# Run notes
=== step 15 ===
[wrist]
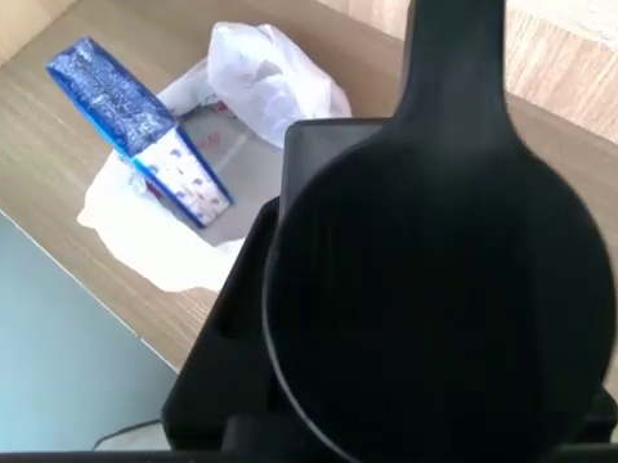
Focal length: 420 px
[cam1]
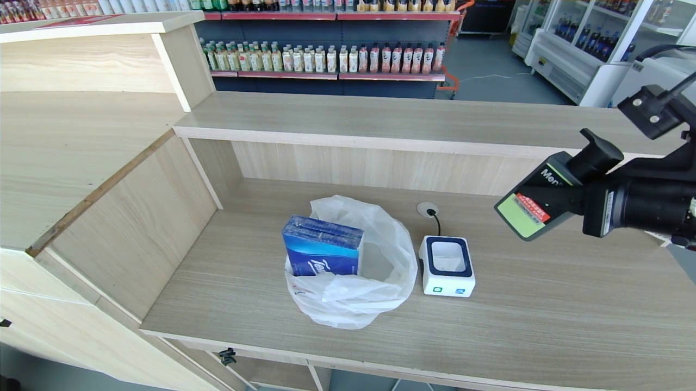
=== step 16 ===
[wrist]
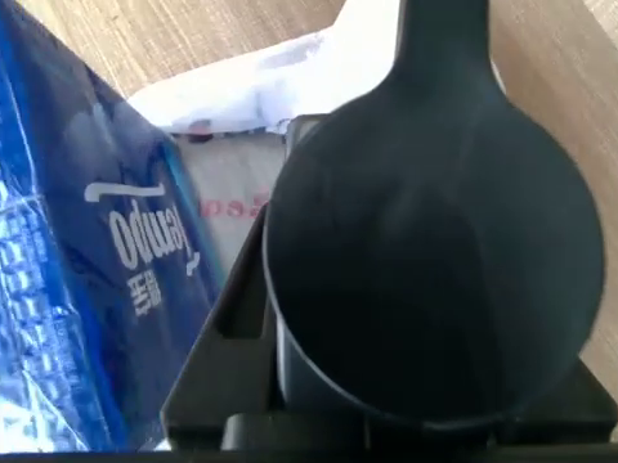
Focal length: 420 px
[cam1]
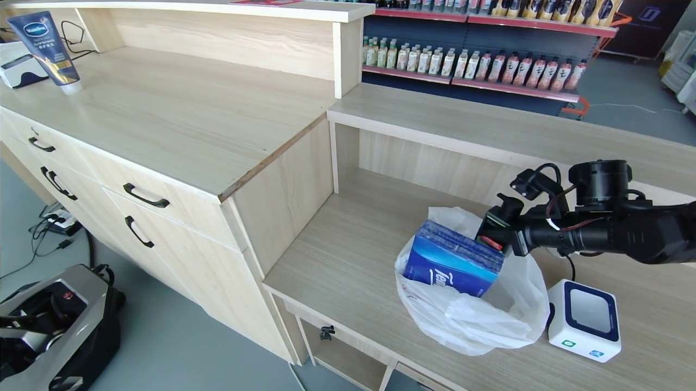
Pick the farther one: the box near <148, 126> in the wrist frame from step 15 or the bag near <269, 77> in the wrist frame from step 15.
bag
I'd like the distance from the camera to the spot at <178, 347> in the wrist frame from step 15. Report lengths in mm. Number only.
443
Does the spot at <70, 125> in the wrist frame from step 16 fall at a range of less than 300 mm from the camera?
yep
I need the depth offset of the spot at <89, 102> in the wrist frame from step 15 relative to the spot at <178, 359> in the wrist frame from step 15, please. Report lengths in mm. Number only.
-77
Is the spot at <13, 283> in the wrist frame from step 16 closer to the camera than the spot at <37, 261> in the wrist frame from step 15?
yep
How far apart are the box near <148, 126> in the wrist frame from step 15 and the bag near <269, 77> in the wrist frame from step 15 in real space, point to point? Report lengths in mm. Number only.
212
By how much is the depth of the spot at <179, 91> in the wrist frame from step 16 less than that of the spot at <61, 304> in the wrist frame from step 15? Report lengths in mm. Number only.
1053
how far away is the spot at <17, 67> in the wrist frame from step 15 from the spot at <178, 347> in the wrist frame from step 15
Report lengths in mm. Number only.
492
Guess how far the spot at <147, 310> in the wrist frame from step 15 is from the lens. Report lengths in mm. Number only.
460
